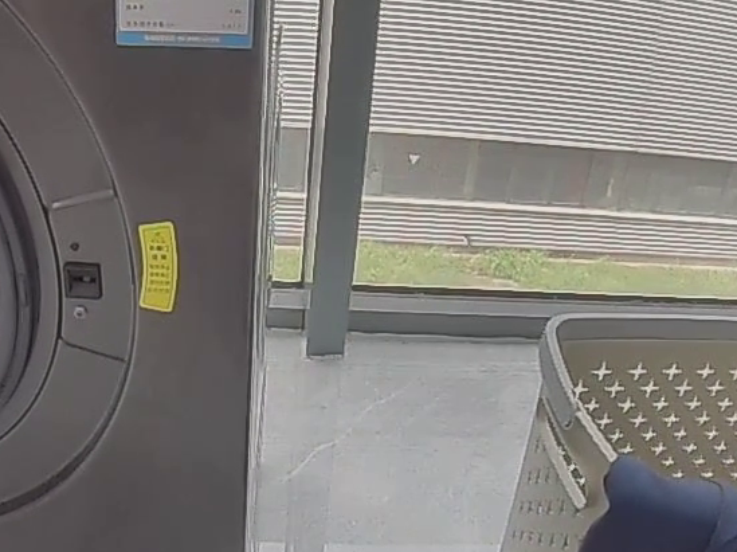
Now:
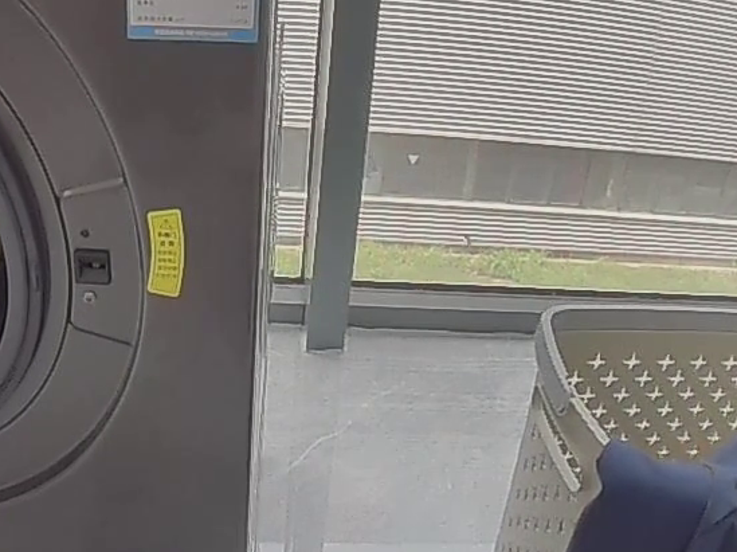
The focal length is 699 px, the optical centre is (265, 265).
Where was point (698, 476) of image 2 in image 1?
[707, 493]
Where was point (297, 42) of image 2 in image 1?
[295, 41]
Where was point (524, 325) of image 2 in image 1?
[526, 331]
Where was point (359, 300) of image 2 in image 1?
[359, 304]
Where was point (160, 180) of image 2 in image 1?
[151, 191]
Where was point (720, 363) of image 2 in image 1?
[727, 371]
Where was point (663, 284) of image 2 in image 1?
[667, 287]
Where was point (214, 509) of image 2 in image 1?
[210, 527]
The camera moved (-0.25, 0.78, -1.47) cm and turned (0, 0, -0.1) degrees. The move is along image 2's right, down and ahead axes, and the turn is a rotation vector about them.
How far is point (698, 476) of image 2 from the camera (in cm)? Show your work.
Match in image 1: (707, 493)
Lens distortion: too large to triangulate
Depth: about 39.9 cm
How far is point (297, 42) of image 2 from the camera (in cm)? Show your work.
Match in image 1: (295, 41)
Lens distortion: small
Without the rotation = (295, 41) rotated by (0, 0, 0.1) degrees = (295, 41)
Disparity in x = 295 - 297 = -2 px, too small to triangulate
Depth: about 104.0 cm
